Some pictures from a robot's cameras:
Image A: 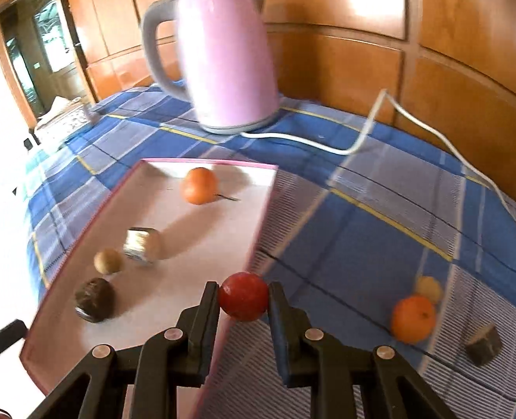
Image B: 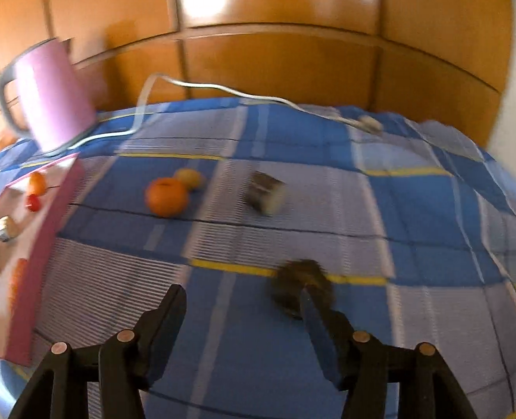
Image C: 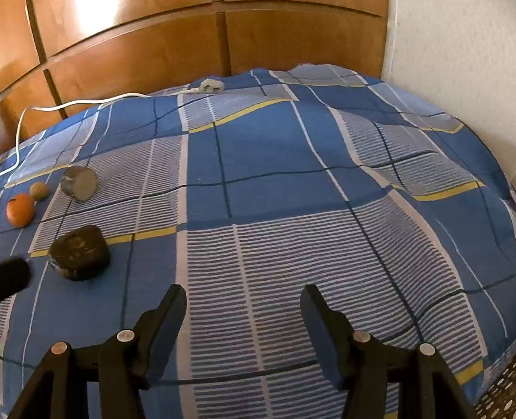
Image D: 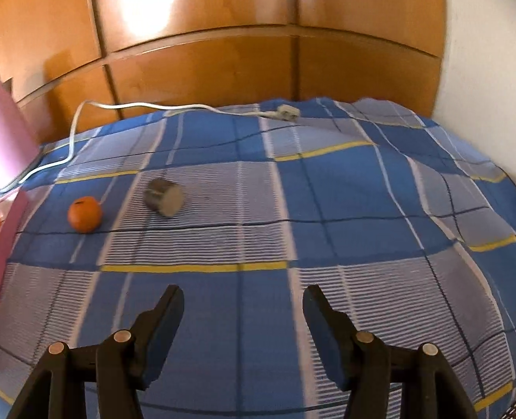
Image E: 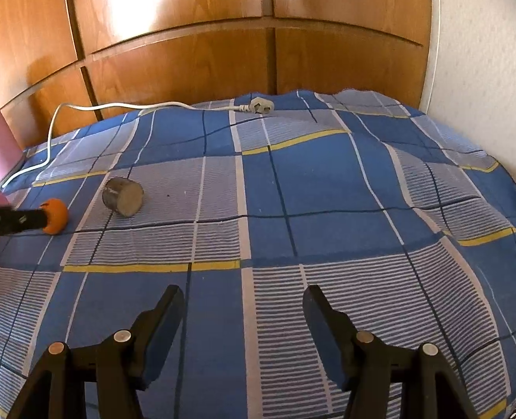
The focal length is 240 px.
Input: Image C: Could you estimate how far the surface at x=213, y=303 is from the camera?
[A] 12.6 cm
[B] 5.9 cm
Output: A
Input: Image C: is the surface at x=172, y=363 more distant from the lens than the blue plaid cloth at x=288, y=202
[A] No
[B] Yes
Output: A
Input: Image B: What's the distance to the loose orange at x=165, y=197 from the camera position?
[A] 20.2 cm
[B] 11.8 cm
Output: A
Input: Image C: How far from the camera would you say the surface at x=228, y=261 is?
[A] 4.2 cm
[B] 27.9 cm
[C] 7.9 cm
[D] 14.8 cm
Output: D
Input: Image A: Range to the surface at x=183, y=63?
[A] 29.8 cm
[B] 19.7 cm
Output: A
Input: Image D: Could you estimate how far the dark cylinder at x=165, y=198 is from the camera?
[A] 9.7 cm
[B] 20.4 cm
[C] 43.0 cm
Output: B
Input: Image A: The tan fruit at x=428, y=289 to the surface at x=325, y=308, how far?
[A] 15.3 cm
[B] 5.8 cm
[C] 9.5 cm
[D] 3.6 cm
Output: C
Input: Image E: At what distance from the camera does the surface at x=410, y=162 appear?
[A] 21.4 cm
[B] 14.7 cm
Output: A
